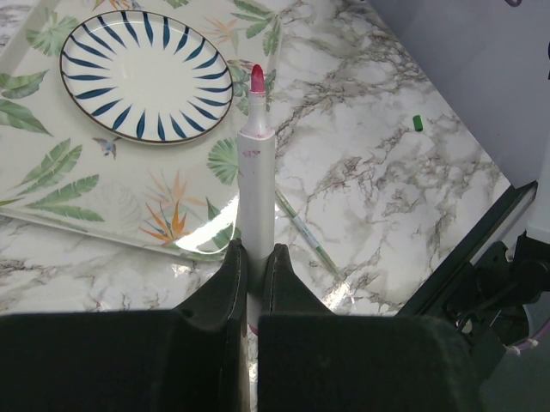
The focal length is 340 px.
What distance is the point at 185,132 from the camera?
1.357 feet

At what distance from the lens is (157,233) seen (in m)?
0.37

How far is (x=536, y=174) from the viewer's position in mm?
674

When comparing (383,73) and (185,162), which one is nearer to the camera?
(185,162)

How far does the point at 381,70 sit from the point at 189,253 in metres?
0.51

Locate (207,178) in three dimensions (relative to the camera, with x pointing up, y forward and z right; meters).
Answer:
(0.040, 0.417, -0.086)

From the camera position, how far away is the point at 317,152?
507 millimetres

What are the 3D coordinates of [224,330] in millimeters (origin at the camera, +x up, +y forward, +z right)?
(-21, 58, -9)

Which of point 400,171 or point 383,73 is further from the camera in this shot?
point 383,73

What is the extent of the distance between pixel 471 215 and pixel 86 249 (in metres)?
0.59

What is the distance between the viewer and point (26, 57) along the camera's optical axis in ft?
1.26

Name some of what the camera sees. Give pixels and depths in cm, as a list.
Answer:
- small green cap [418, 123]: 62.1 cm

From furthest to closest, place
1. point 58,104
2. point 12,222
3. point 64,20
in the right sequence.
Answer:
point 64,20, point 58,104, point 12,222

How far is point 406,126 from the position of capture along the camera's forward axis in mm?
609

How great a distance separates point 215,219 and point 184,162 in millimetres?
80

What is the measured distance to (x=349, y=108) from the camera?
1.865 feet

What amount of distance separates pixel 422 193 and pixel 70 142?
512 mm

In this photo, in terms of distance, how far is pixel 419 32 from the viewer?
71.1 centimetres
